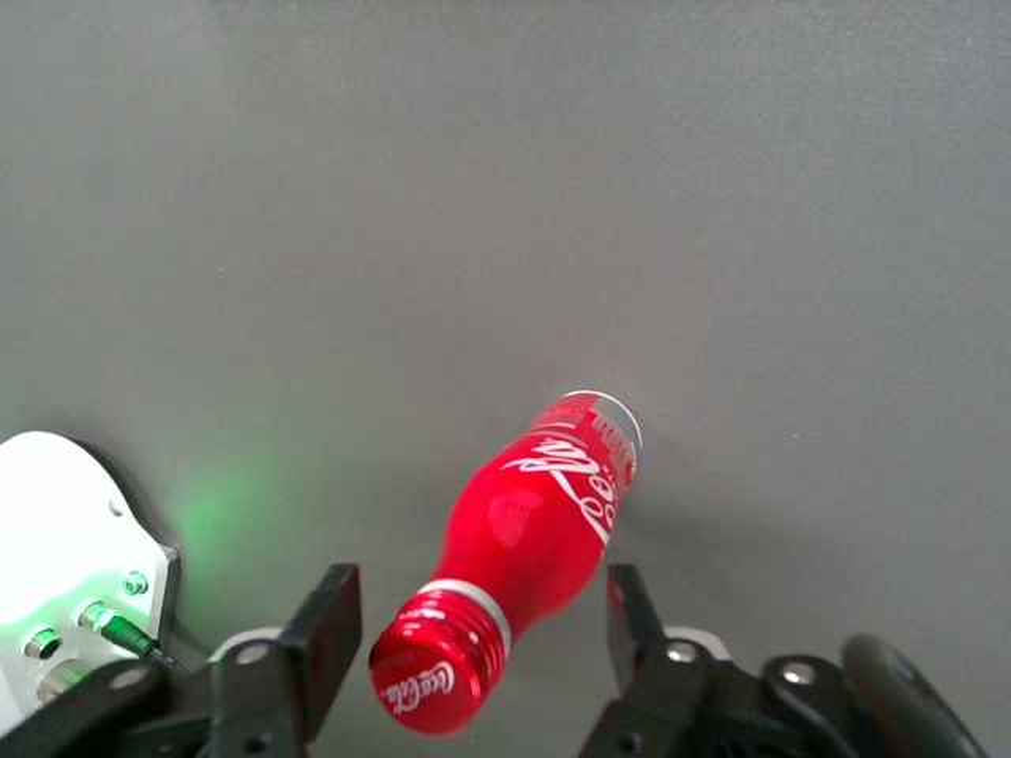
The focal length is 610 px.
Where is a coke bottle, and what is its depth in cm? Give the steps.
Pixel: (531, 553)
Edges: (448, 521), (569, 602)
Apparent span = √((569 − 448)² + (602 − 521)²) = 146 px
Real span ≈ 4.1 cm
Distance from the camera = focal length × real span / apparent span = 610 × 4.1 / 146 = 17.1 cm
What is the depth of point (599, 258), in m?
0.281
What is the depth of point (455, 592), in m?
0.138
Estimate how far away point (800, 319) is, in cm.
26.1
